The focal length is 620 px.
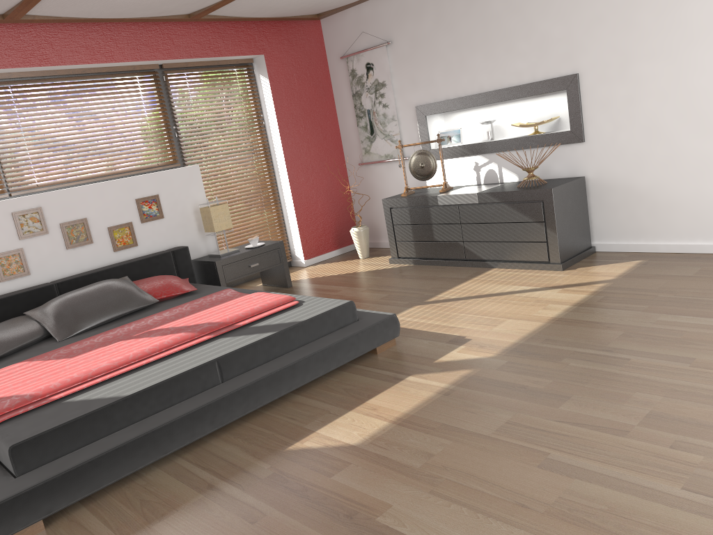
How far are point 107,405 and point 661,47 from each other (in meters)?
4.04

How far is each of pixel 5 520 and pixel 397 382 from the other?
5.67 ft

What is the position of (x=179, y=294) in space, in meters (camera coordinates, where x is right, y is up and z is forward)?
(-1.27, -0.19, 4.41)

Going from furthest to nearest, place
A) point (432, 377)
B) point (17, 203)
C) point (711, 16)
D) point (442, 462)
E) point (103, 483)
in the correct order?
point (17, 203) → point (711, 16) → point (432, 377) → point (103, 483) → point (442, 462)

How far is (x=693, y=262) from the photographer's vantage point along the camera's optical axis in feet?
13.6

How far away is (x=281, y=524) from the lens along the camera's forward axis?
2081 millimetres

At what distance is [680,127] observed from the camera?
421cm

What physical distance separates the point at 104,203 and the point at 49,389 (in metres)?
2.37

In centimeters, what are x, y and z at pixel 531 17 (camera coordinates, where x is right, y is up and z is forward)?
(135, 192, 475)

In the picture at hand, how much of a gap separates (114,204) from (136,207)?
176 millimetres

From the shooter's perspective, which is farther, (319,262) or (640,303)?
(319,262)

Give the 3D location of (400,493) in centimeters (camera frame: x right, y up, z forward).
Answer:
(15, -78, 213)

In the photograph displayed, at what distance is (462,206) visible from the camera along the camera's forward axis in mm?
5005

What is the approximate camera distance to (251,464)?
8.24 feet

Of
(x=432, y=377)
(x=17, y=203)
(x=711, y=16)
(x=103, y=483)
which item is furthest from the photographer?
(x=17, y=203)

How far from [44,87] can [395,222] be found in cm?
305

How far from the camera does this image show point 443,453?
7.68 ft

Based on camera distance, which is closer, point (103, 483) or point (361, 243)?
point (103, 483)

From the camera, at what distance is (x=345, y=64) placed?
628cm

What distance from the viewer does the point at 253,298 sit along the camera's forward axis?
3.78 m

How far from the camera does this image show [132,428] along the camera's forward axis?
8.57 ft

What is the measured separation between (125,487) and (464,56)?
14.0 feet
